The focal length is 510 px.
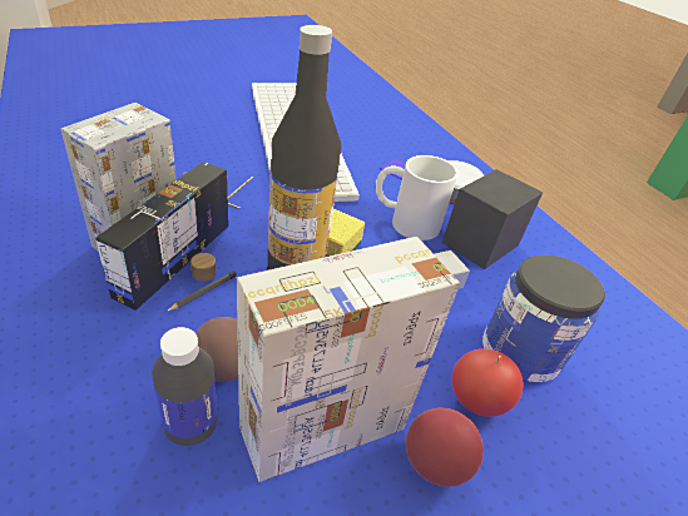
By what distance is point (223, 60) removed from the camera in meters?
1.198

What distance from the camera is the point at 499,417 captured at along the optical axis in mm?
538

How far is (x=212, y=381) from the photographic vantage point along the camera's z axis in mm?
432

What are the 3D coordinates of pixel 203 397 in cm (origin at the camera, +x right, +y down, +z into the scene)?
(-12.2, 12.1, 42.6)

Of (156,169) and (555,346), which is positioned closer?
(555,346)

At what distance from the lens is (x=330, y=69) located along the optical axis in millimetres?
1220

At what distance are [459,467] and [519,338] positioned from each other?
0.548 feet

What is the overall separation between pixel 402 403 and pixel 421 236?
1.069ft

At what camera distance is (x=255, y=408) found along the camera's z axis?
393 mm

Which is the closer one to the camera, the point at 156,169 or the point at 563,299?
the point at 563,299

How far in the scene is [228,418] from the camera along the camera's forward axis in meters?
0.489

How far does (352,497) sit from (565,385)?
278 mm

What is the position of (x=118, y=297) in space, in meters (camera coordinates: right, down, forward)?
(-0.268, 0.047, 0.576)

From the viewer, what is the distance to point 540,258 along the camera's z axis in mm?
558

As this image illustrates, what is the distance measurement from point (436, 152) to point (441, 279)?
625 millimetres

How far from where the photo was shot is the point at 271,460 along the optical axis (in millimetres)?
429

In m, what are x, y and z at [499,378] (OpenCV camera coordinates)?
(0.146, 0.115, 0.501)

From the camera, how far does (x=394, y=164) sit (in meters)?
0.903

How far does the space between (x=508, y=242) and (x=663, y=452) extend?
298 mm

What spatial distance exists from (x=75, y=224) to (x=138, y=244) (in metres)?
0.211
